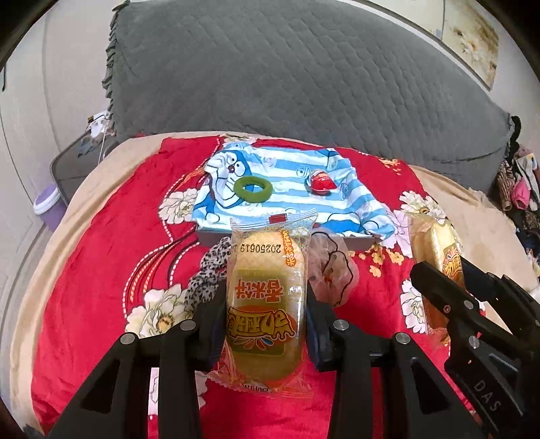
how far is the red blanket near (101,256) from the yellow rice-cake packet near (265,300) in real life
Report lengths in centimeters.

33.4 cm

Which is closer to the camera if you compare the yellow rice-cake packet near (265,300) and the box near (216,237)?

The yellow rice-cake packet

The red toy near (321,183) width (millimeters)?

48 mm

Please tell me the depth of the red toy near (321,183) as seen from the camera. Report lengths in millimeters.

409 mm

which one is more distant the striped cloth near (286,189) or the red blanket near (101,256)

The striped cloth

